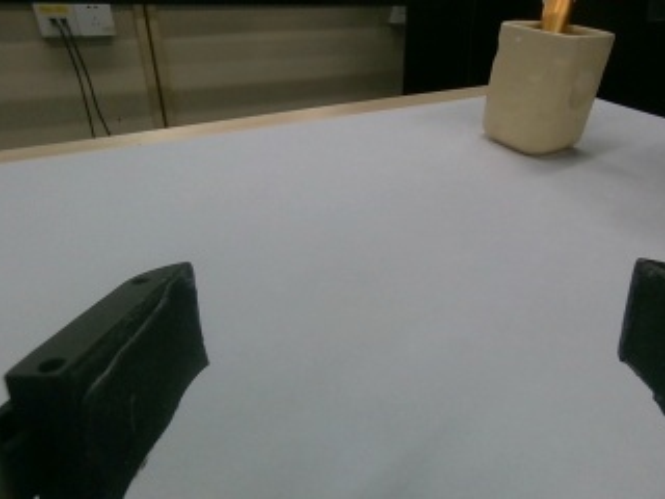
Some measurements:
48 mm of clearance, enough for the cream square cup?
no
